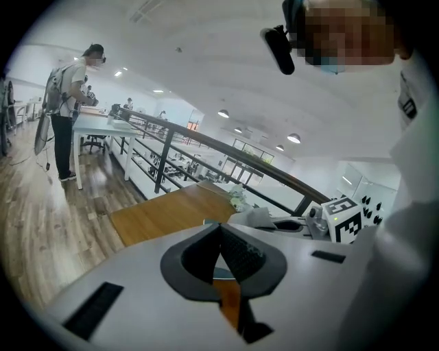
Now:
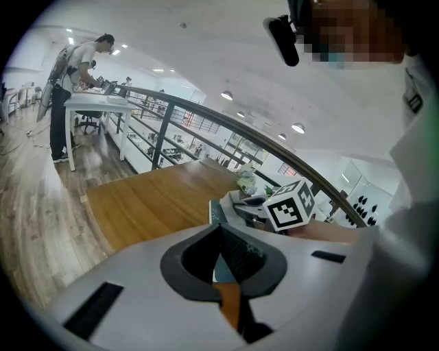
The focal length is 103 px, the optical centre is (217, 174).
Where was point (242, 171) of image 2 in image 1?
[233, 192]
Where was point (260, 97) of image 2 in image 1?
[255, 113]
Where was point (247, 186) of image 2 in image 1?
[238, 204]
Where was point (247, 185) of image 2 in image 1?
[237, 204]
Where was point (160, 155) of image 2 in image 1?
[163, 176]
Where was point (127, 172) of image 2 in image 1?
[131, 191]
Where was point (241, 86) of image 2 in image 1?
[236, 104]
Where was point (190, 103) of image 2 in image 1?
[187, 130]
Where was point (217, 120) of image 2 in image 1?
[212, 146]
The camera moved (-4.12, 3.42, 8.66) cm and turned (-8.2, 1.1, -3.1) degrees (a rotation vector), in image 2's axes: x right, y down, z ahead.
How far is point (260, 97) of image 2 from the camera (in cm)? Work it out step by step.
Match in image 1: (255, 113)
Lens distortion: too large to triangulate
Depth ≈ 369.8 cm
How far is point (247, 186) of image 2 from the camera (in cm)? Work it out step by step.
Match in image 1: (238, 204)
Lens distortion: small
Corrected for the turn = (238, 204) rotated by (8.2, -1.1, 3.1) degrees = (234, 189)
Disparity in x = 234 - 247 = -13 px
Pixels from centre = 234 - 217 = 17 px
Depth = (focal length · move right - pixels from centre · move ahead) / disparity = (103 · (-4.12) - 17 · 8.66) / (-13) = (-424.36 - 147.22) / (-13) = -571.58 / (-13) = 44.0 cm
